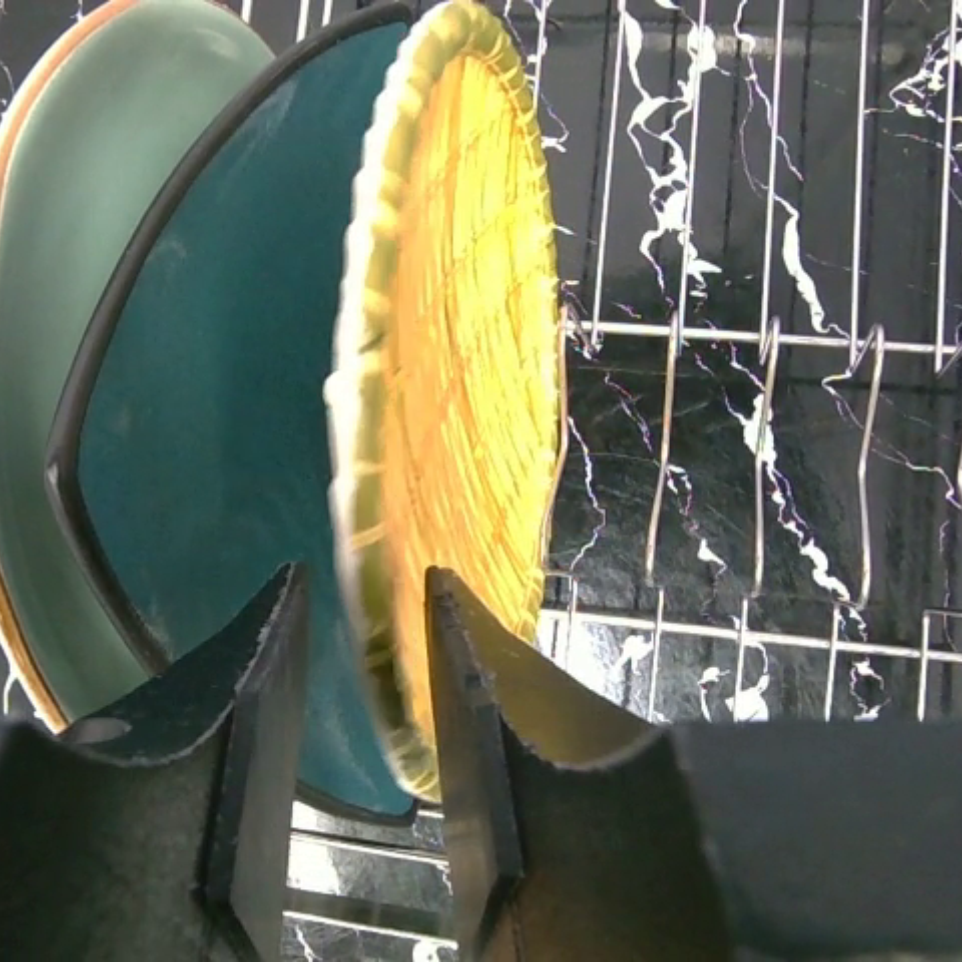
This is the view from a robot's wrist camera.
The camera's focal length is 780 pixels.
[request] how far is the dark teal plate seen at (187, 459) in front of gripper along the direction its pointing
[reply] 2.0cm
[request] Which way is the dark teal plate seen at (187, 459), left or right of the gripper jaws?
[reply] left
